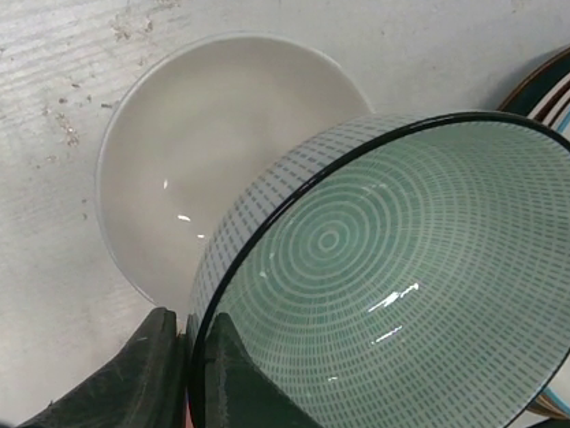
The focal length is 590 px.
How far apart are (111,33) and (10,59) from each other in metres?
0.047

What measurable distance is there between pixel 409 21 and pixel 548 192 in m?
0.179

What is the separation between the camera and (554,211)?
163 mm

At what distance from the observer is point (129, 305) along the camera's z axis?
0.291 m

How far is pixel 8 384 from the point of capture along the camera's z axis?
0.278m

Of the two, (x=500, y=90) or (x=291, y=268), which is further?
(x=500, y=90)

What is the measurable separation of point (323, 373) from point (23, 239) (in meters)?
0.167

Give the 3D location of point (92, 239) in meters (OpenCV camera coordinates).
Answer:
(-0.094, 0.013, 0.280)

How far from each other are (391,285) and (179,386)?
0.307ft

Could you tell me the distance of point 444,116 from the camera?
124 millimetres

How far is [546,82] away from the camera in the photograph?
29.5 centimetres

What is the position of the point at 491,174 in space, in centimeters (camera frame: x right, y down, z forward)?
(5.3, -1.0, 16.3)

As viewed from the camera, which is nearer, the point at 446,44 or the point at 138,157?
the point at 138,157

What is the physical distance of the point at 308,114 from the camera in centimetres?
29.3

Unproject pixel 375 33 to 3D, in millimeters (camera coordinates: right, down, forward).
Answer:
(44, -90, 309)

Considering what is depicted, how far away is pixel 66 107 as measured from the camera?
0.267 metres

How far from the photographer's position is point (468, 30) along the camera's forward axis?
325 mm

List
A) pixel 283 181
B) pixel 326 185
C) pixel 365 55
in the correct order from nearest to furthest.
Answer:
pixel 283 181
pixel 326 185
pixel 365 55

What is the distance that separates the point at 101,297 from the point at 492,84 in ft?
0.768

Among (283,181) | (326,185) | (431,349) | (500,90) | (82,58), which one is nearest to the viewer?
(283,181)

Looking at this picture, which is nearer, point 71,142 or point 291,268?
point 291,268

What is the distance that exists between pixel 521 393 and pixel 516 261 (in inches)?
1.48

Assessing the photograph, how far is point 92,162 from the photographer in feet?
0.901
